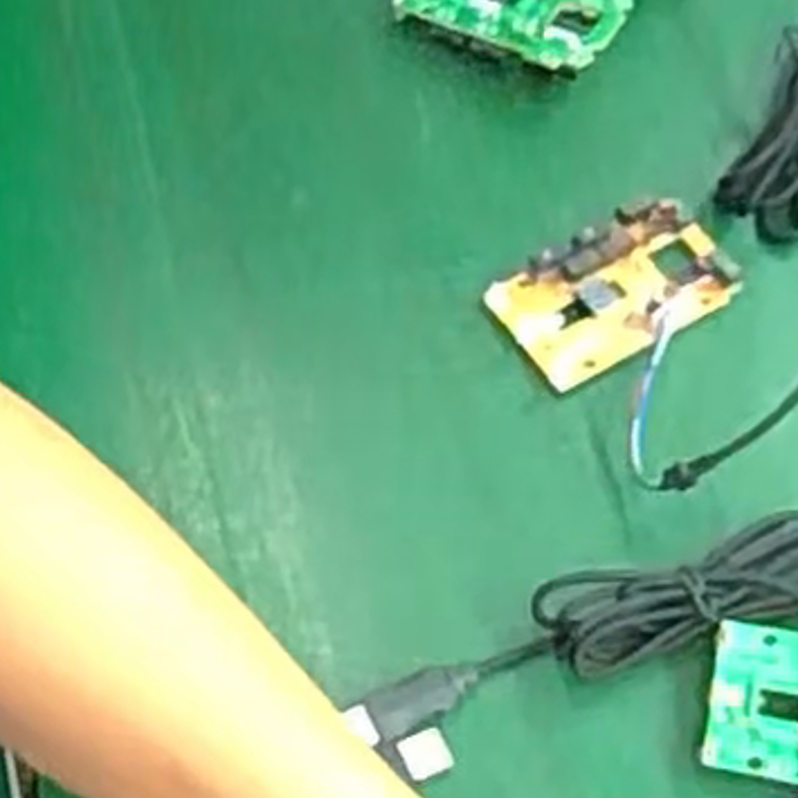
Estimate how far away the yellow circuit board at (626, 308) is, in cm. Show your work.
Endpoints: (516, 348), (712, 237)
Real size ~ 7.5 cm
Size in pixels = sqrt((712 - 516)**2 + (348 - 237)**2) = 225 px
Focal length ~ 1530 px
Depth = focal length * real size / size in pixels = 1530 * 7.5 / 225 = 51.0 cm
